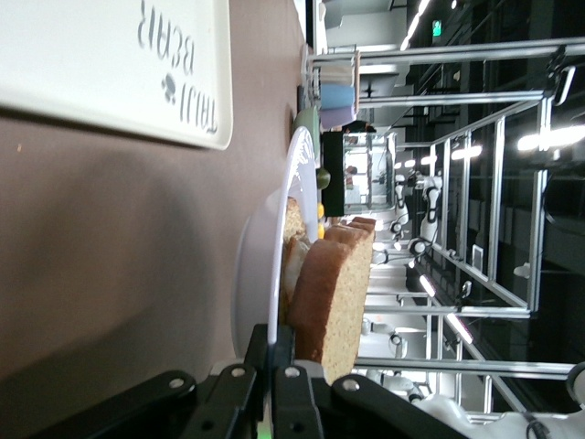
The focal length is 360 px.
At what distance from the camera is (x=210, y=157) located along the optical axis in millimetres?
326

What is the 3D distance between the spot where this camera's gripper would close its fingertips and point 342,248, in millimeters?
62

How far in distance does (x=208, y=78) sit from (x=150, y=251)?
0.18m

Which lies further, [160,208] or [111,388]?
[160,208]

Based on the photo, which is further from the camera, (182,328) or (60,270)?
(182,328)

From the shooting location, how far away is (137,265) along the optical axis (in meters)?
0.21

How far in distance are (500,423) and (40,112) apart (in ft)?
2.75

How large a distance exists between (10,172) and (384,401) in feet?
0.49

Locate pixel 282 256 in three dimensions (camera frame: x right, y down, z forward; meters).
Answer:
(-0.006, 0.017, 0.184)

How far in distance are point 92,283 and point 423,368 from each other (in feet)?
4.83

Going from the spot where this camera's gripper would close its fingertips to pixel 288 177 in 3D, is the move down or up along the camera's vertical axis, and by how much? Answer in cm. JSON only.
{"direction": "up", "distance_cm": 8.3}

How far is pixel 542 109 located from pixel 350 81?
46.35 inches

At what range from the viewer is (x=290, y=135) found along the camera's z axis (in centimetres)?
83.8

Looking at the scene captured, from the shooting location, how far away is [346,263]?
0.18 m

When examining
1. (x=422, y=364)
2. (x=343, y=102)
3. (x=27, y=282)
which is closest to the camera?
(x=27, y=282)

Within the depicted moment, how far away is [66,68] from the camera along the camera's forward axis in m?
0.15

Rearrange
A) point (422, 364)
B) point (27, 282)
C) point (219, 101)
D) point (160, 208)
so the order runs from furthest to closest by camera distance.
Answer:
point (422, 364) > point (219, 101) > point (160, 208) > point (27, 282)

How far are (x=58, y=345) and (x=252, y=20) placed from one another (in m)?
0.47

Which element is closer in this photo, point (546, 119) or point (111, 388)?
point (111, 388)

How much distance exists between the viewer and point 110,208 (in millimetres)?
183

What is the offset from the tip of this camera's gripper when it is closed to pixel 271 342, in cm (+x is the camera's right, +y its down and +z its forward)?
(0.1, -1.5, -2.3)

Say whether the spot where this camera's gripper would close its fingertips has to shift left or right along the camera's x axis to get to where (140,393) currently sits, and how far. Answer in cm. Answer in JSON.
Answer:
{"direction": "left", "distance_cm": 3.6}

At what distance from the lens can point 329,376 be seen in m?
0.17

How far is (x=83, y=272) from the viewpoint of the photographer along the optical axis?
0.538 feet

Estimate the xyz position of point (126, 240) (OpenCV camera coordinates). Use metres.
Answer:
(-0.094, 0.010, 0.196)

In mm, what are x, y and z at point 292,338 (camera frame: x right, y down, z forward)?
(-1, 48, 147)

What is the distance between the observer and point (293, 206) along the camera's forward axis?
204 millimetres
